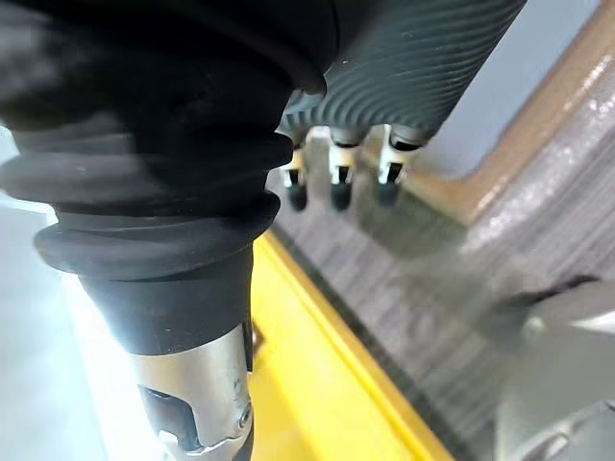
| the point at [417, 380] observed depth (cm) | 56.1 |
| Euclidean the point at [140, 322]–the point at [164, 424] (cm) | 3.1 |
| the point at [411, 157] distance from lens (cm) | 14.0 |
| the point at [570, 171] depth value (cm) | 45.2 |
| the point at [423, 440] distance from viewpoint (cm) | 44.0 |
